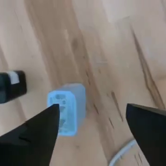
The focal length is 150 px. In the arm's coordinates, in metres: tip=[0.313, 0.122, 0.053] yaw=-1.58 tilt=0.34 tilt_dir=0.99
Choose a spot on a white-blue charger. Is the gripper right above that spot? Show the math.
White-blue charger: pixel (67, 108)
Where the gripper would land: (103, 92)
Offset right in the image ≈ -0.025 m
Offset up in the image ≈ -0.005 m
Image right, in the arm's axes = (cos(yaw), sin(yaw)) = (cos(-1.58), sin(-1.58)) = (-0.009, -1.000)
Image up, in the arm's axes = (-sin(yaw), cos(yaw)) = (1.000, -0.009)
Move = offset right × image right + offset up × image up = -0.025 × (-0.009, -1.000) + (-0.005) × (1.000, -0.009) = (-0.005, 0.025) m
Goal = tip + move = (0.313, 0.122) + (-0.005, 0.025) = (0.308, 0.147) m
Distance to move = √((-0.005)² + 0.025²) = 0.025 m
Lined up (within 0.02 m)? 0.025 ≥ 0.02, so no
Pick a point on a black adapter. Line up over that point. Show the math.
Black adapter: pixel (2, 86)
Where the gripper would land: (103, 92)
Offset right in the image ≈ -0.097 m
Offset up in the image ≈ 0.008 m
Image right, in the arm's axes = (cos(yaw), sin(yaw)) = (cos(-1.58), sin(-1.58)) = (-0.009, -1.000)
Image up, in the arm's axes = (-sin(yaw), cos(yaw)) = (1.000, -0.009)
Move = offset right × image right + offset up × image up = -0.097 × (-0.009, -1.000) + 0.008 × (1.000, -0.009) = (0.009, 0.097) m
Goal = tip + move = (0.313, 0.122) + (0.009, 0.097) = (0.322, 0.219) m
Distance to move = √(0.009² + 0.097²) = 0.097 m
Lined up already (within 0.02 m)? 0.097 ≥ 0.02, so no
